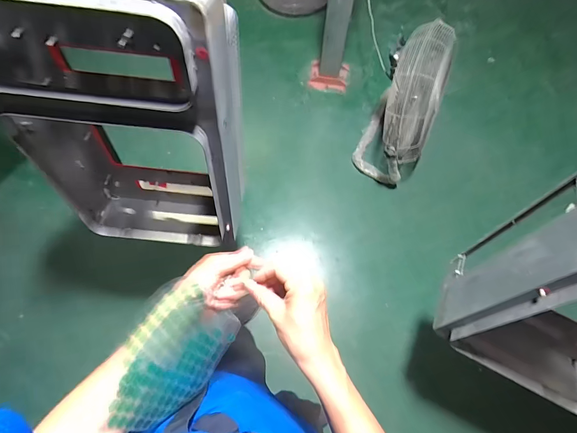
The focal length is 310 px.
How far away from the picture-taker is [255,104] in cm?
169.1

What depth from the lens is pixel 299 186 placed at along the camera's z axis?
1.655 meters

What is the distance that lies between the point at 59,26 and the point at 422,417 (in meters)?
1.479

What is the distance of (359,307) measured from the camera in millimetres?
1248

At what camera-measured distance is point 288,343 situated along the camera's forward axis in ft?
1.069

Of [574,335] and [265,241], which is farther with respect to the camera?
[265,241]

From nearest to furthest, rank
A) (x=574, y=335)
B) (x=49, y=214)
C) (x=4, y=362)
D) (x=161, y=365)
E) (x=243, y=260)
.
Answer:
(x=161, y=365) → (x=243, y=260) → (x=574, y=335) → (x=4, y=362) → (x=49, y=214)

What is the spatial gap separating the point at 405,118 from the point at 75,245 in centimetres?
150.7

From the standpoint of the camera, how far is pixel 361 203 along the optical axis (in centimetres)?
149.2

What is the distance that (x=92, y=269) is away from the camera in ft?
4.480

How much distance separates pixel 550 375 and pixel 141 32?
1.094 m

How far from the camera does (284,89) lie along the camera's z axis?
5.473 feet

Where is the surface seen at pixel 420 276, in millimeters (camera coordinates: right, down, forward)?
(534, 242, 1266)

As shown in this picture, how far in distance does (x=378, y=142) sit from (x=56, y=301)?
5.115 ft

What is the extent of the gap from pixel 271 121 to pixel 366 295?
3.350 feet

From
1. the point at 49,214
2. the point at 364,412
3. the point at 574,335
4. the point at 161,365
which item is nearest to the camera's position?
the point at 364,412

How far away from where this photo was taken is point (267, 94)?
66.10 inches

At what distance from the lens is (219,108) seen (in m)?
0.508

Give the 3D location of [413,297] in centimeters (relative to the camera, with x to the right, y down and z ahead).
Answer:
(48.2, 31.1, 120.4)

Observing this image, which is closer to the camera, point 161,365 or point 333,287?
point 161,365

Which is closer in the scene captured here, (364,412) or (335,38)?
(364,412)

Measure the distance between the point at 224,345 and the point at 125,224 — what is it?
0.580 metres

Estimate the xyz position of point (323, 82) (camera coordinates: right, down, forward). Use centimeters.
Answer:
(18.2, -69.6, 162.0)
